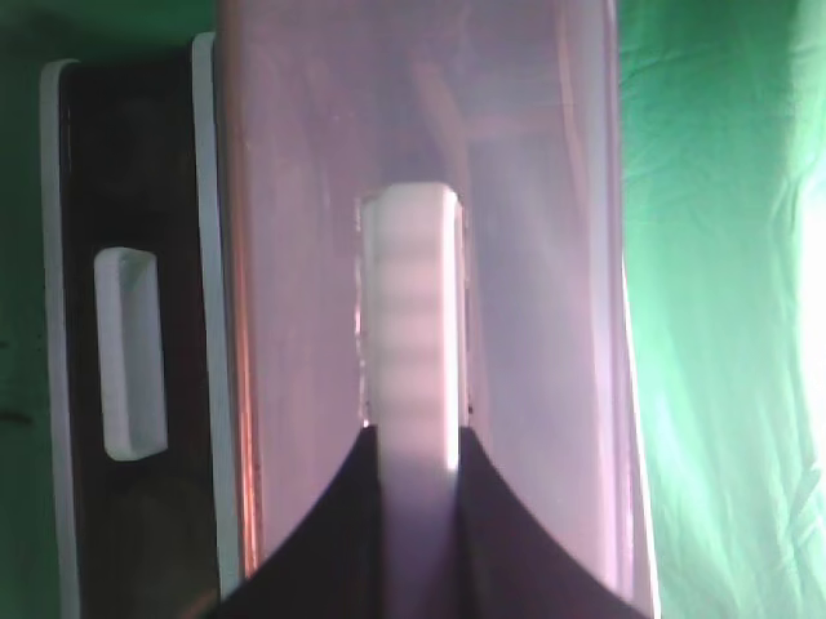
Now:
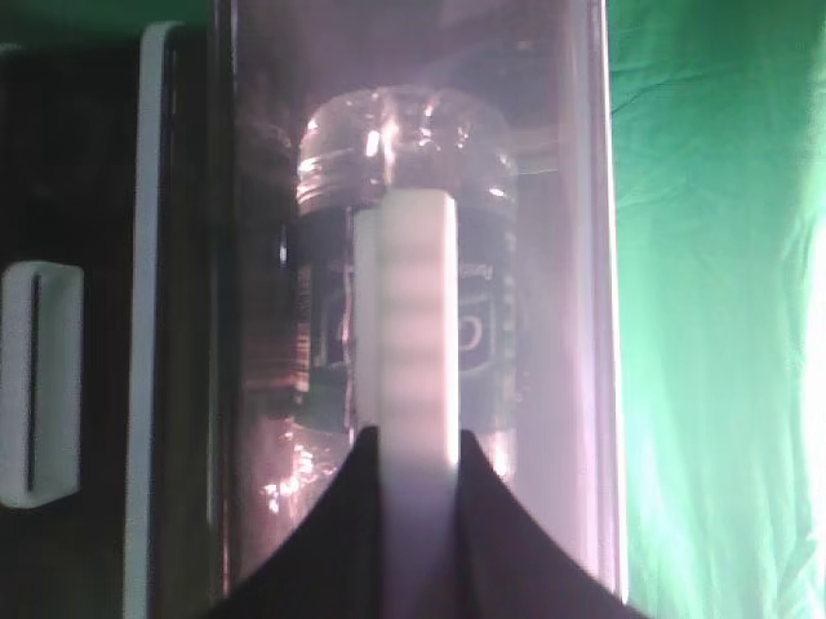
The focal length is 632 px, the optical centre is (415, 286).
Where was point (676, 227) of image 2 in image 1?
[674, 194]
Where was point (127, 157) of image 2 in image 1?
[192, 154]
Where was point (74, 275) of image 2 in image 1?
[150, 259]
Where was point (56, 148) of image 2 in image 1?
[129, 150]
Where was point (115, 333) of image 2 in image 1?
[192, 306]
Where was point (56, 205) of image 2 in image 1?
[133, 199]
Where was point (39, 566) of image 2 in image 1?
[138, 512]
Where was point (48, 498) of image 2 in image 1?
[147, 452]
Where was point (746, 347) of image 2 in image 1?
[745, 299]
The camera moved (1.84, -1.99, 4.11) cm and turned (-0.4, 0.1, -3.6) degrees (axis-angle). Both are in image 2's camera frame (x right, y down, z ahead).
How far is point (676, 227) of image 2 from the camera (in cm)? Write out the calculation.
Match in image 1: (674, 194)
Lens distortion: small
With the camera's turn undone = (674, 194) rotated by (0.4, -0.1, 3.6) degrees = (678, 206)
Disparity in y = 206 - 227 = -21 px
Pixels from centre = 206 - 286 = -80 px
Depth = (focal length * move down - pixels from centre * move ahead) / disparity = (632 * (-1.99) - (-80) * 4.11) / (-21) = (-1257.68 - (-328.8)) / (-21) = -928.88 / (-21) = 44.2 cm
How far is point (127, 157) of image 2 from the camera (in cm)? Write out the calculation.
Match in image 1: (192, 154)
Lens distortion: small
With the camera's turn undone = (192, 154) rotated by (0.4, -0.1, 3.6) degrees = (199, 135)
Disparity in x = 199 - 127 = 72 px
Pixels from centre = 199 - 415 = -216 px
Depth = (focal length * move right - pixels from centre * move ahead) / disparity = (632 * 1.84 - (-216) * 4.11) / 72 = (1162.88 - (-887.76)) / 72 = 2050.64 / 72 = 28.5 cm
